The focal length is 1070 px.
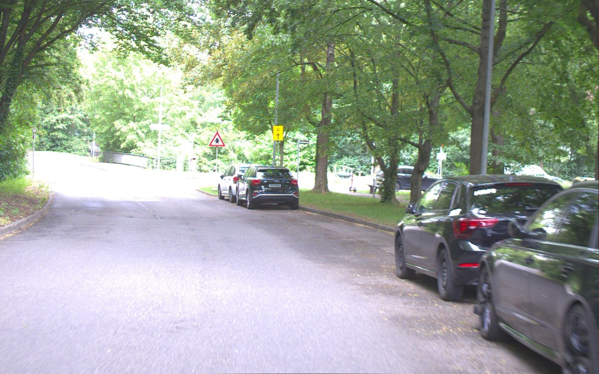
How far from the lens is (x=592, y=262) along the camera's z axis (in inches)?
268

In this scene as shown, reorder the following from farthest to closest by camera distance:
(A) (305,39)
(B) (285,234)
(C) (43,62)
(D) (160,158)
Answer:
(D) (160,158)
(C) (43,62)
(A) (305,39)
(B) (285,234)

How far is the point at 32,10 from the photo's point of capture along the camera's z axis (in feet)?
121

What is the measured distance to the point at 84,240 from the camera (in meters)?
21.7

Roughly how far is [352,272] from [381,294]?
2.68m

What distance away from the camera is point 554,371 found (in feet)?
26.7

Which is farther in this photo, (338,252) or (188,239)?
(188,239)

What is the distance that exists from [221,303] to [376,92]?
26.7 meters

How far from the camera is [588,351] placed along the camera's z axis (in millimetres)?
6479

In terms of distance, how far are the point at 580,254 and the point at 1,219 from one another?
18.4 meters

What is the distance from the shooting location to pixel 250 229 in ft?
84.2

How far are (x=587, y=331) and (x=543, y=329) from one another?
996mm

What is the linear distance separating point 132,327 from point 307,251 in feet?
31.3

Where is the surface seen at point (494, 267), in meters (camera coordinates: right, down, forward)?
(1.79, 0.76, 9.71)

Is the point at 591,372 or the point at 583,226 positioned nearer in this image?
the point at 591,372

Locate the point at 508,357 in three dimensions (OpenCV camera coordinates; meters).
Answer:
(1.73, 1.42, 8.74)

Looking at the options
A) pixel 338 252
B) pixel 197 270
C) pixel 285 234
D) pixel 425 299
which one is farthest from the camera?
pixel 285 234

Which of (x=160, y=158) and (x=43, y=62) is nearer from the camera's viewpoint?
(x=43, y=62)

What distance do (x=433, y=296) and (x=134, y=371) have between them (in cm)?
576

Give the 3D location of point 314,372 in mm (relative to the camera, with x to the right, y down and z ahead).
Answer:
(128, 1409, 8016)

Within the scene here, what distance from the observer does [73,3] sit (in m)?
32.9

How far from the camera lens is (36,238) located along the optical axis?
21.9m

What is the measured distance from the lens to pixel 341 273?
51.1ft
